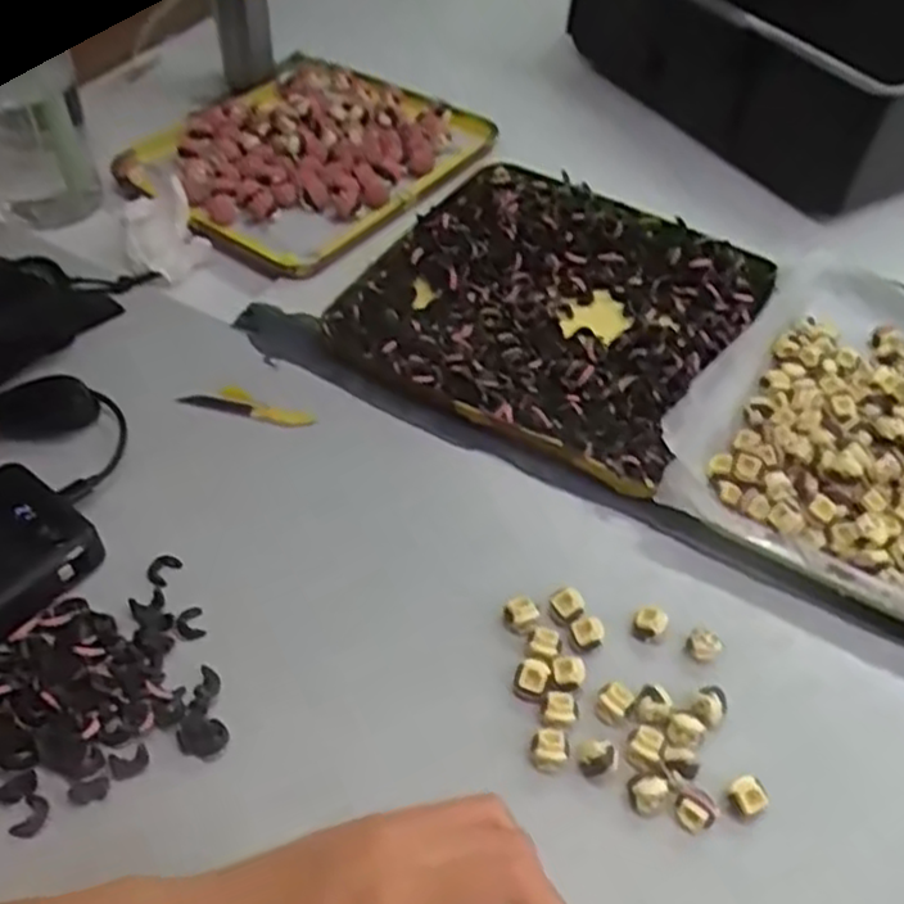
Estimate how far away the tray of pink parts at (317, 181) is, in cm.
68.4
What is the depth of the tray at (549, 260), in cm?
56.3
